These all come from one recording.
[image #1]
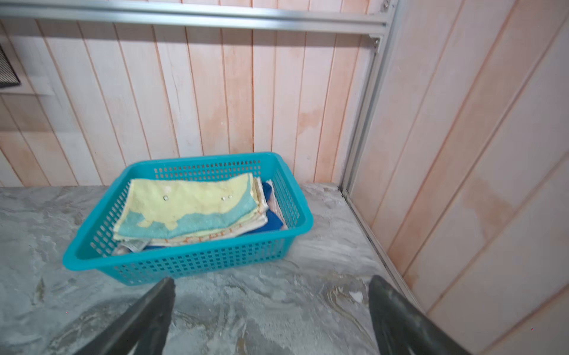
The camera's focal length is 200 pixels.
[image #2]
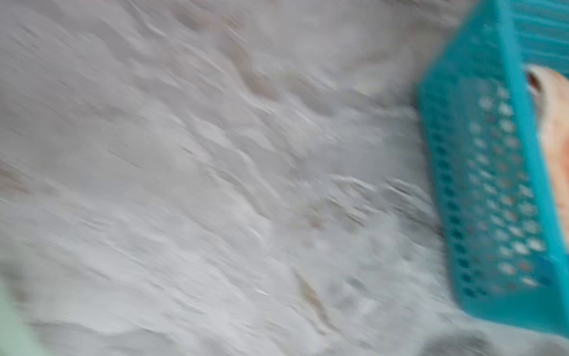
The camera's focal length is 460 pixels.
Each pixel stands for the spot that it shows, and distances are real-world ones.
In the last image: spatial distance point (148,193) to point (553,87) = 0.29 metres.
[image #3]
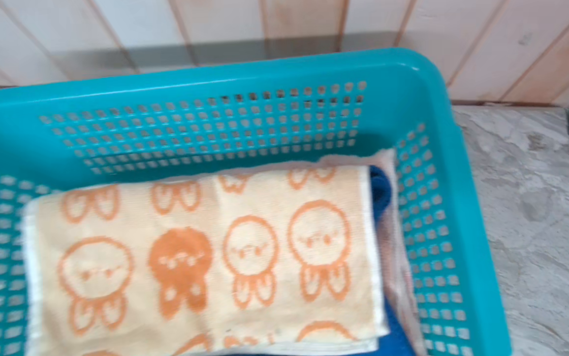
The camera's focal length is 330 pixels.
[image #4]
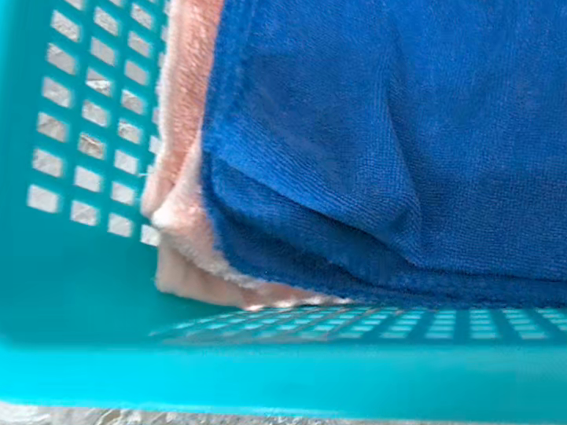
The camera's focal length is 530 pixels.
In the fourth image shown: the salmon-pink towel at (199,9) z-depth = 0.21 metres.
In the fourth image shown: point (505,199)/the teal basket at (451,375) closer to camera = The teal basket at (451,375).
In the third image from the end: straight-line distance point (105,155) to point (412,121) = 0.26 metres.
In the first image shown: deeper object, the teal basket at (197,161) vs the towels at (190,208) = The teal basket.
